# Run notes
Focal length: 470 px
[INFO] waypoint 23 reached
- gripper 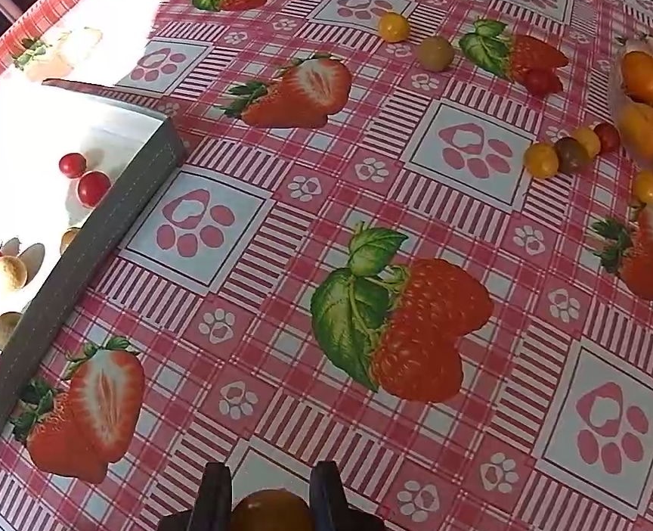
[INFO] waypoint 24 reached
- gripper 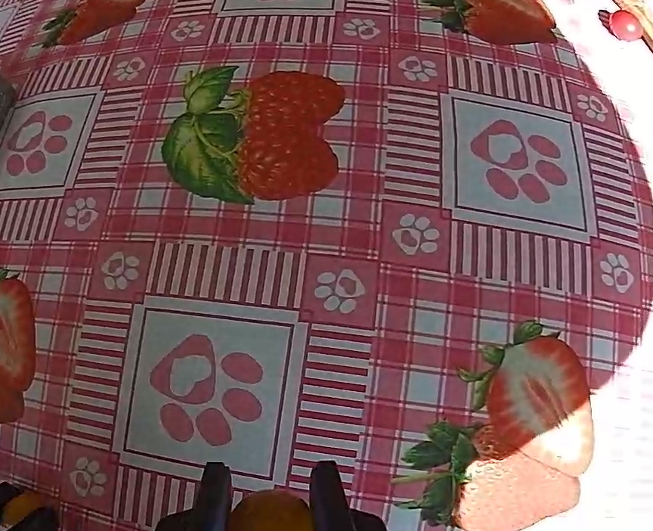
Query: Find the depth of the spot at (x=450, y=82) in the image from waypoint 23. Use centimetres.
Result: 30.4 centimetres
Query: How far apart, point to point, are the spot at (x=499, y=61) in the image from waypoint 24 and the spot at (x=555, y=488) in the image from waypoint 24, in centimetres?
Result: 20.9 centimetres
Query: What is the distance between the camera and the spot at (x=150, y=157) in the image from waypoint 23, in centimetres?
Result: 25.8 centimetres
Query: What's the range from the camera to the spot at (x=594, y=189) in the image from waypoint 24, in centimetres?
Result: 19.9 centimetres
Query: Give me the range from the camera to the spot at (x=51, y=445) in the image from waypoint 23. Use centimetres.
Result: 20.6 centimetres
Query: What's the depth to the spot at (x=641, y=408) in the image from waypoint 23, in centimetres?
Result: 19.5 centimetres
